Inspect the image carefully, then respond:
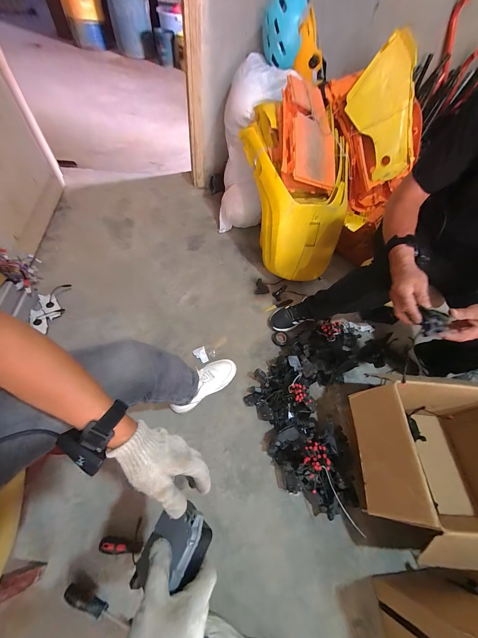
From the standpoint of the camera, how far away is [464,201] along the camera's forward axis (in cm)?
60.4

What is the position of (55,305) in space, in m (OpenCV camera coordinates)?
(-0.730, -0.054, 0.935)

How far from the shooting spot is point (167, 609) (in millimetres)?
281

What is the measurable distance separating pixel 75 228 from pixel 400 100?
67.12 inches

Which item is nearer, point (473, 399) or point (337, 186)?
point (473, 399)

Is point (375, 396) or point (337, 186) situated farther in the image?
point (337, 186)

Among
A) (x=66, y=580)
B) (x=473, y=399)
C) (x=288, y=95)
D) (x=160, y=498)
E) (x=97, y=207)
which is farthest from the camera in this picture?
(x=97, y=207)

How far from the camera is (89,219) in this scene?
4.245ft

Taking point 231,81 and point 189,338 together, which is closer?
point 189,338

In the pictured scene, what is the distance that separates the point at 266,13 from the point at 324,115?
650 mm

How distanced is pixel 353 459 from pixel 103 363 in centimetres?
73.8

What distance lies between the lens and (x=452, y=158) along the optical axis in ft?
1.890

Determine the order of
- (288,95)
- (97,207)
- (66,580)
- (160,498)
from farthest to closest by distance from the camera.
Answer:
(97,207) → (288,95) → (66,580) → (160,498)

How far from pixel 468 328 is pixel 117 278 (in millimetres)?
1231

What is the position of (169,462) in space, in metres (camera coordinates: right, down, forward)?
(-0.098, 0.202, 0.330)

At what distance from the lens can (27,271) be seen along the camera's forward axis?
884mm

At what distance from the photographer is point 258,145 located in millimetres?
1057

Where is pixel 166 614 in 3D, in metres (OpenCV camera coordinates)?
(-0.085, 0.349, 0.278)

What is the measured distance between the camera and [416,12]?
1.164 m

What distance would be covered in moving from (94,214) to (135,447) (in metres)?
1.420

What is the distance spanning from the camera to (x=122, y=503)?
2.174ft

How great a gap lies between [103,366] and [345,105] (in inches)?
60.65

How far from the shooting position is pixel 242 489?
723mm
